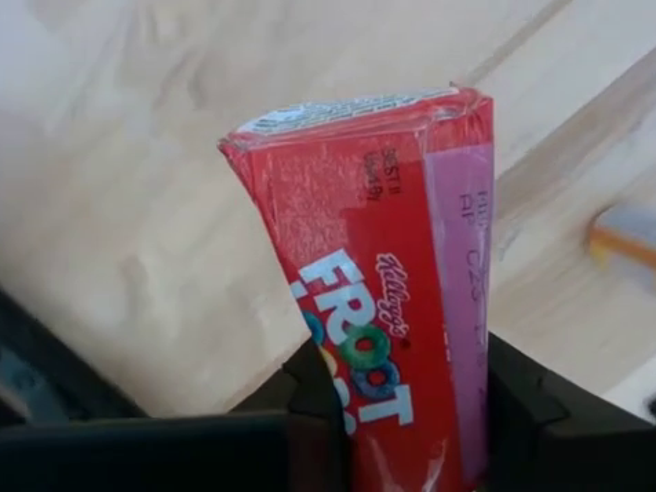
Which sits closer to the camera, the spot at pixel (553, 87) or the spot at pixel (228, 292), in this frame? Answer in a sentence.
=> I'd say the spot at pixel (553, 87).
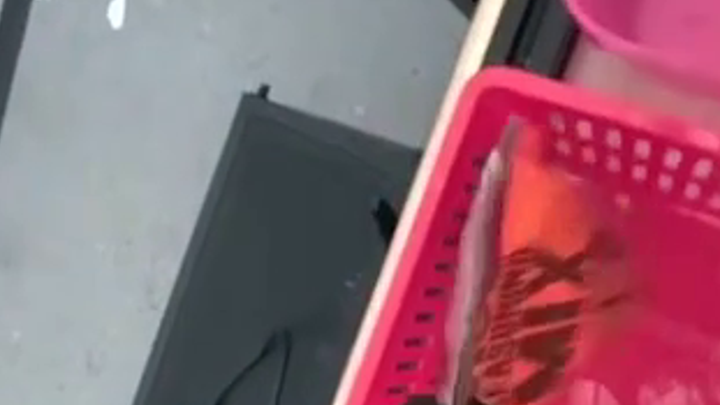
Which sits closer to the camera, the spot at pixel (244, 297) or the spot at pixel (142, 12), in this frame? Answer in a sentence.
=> I'd say the spot at pixel (244, 297).
